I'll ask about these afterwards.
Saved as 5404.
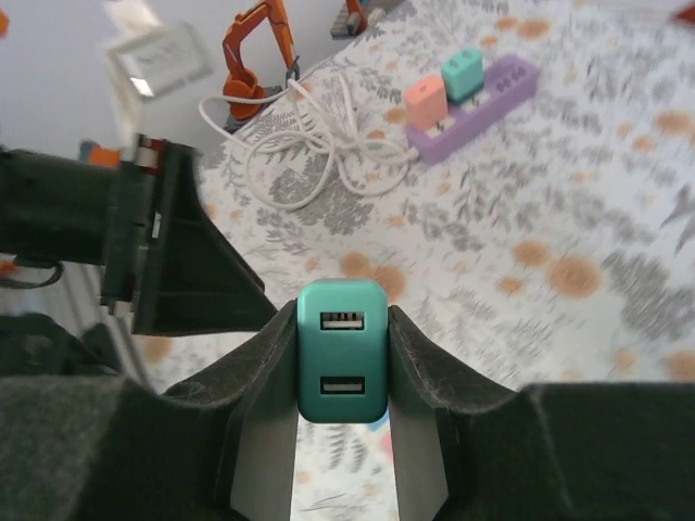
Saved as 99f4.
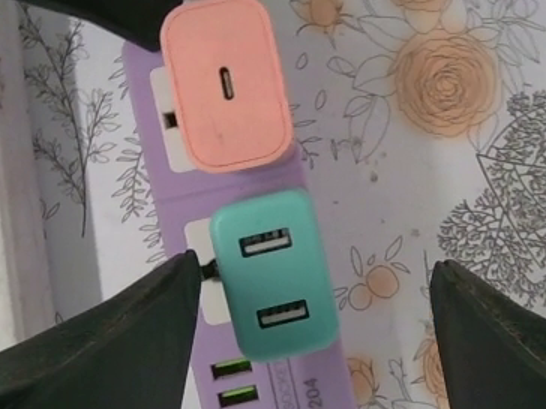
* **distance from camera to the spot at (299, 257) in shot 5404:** 19.0 in.
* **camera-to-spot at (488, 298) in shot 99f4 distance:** 4.3 in.
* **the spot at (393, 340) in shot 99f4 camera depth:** 8.6 in.
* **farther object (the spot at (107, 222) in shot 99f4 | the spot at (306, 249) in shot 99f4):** The spot at (107, 222) in shot 99f4.
